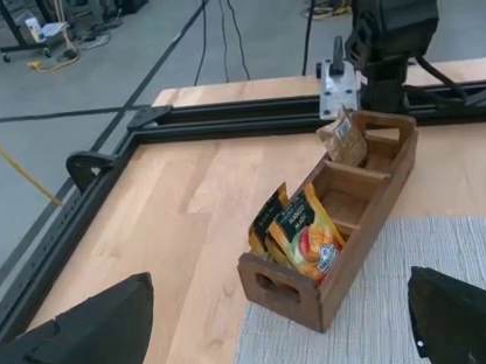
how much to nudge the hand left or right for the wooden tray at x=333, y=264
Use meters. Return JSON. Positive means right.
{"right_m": 0.062}
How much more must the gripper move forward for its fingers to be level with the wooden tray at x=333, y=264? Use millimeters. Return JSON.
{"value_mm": 174}
